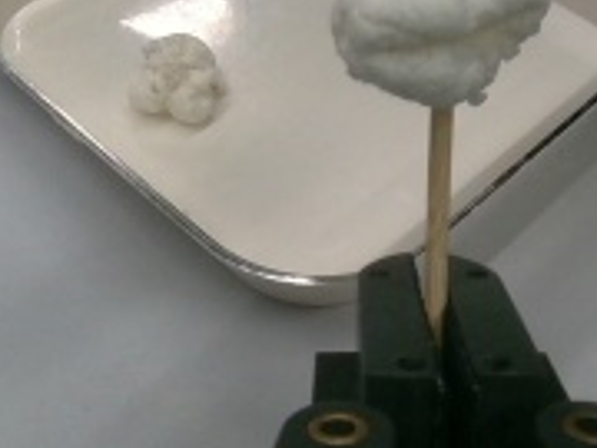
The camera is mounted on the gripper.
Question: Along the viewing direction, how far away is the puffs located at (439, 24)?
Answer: 0.072 meters

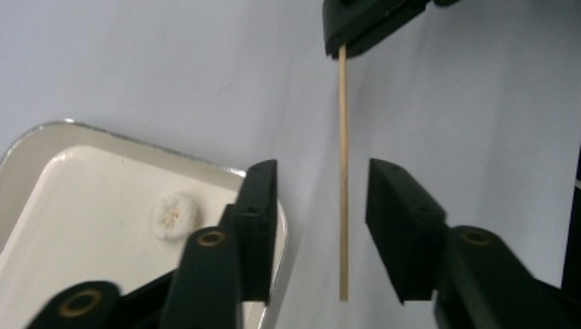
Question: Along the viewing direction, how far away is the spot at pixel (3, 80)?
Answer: 0.193 meters

